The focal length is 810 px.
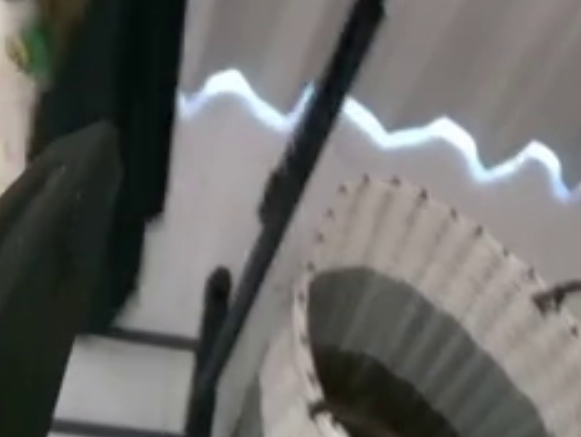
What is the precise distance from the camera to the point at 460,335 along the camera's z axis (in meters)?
1.01

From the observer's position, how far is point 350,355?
109.5cm

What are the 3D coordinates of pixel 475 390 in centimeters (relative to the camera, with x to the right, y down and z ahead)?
(23.3, 21.6, 101.8)

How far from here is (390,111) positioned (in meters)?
1.51

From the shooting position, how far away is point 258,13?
4.434 feet

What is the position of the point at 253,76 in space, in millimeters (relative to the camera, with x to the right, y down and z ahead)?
(-65, -259, 1471)

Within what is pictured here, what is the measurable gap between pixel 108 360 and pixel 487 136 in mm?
835

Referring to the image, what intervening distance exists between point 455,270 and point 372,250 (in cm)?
10.2

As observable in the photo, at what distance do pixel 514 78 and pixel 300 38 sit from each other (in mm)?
410

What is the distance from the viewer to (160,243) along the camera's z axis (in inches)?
51.56

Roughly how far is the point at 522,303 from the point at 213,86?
77.2cm

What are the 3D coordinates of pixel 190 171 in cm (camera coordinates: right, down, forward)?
(-16.7, -8.2, 139.8)

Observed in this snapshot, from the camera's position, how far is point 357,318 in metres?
1.06

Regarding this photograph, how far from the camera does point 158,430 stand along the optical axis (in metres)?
1.15

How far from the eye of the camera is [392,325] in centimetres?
105.3

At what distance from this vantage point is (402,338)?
1.05 meters

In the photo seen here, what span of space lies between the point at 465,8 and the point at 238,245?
54.3 centimetres
